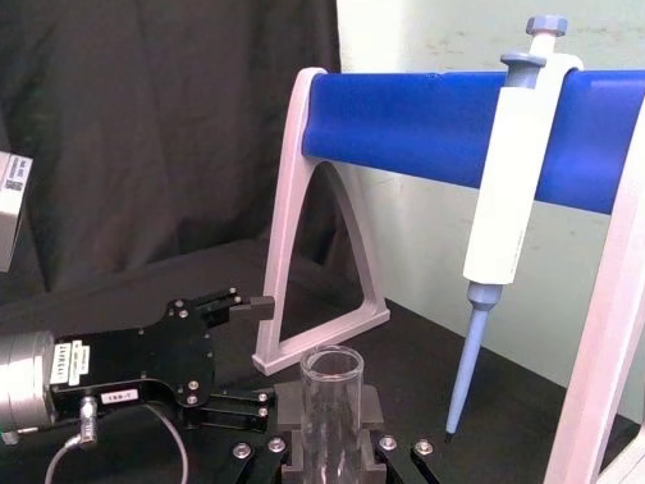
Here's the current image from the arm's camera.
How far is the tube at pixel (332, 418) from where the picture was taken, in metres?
0.138 metres.
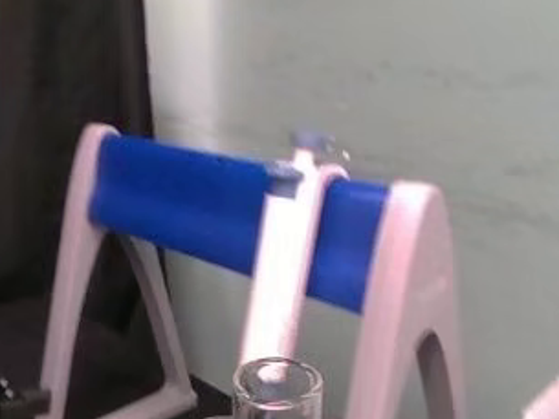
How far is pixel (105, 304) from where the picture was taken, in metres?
0.998 metres.
